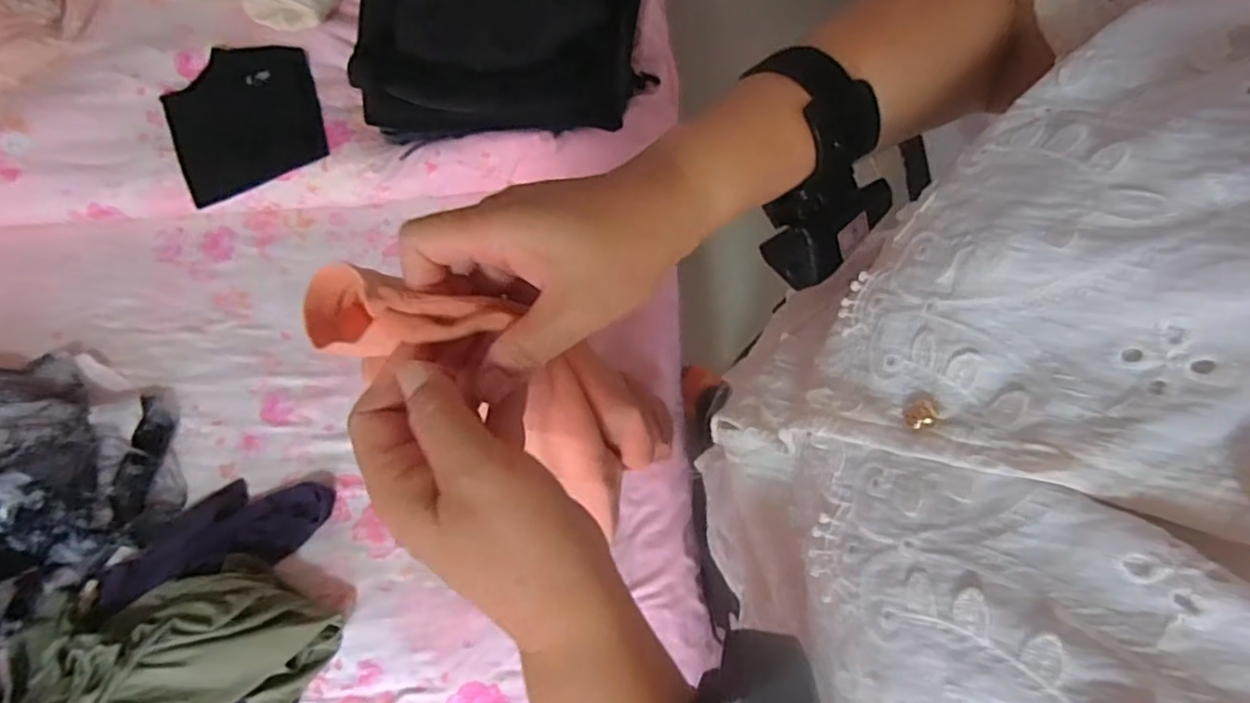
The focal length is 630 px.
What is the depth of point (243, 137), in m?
0.866
